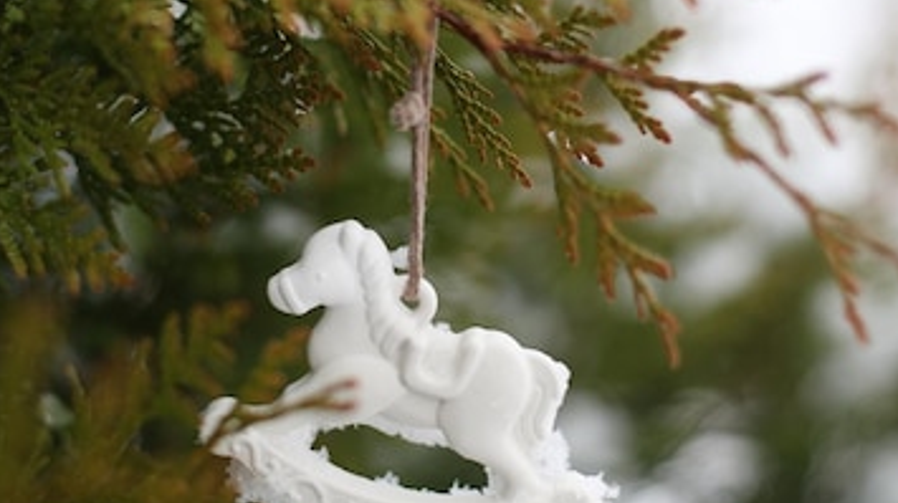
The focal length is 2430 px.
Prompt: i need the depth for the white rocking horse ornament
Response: 428 millimetres

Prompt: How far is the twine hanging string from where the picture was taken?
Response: 414 millimetres

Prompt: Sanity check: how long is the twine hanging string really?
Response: 47 millimetres

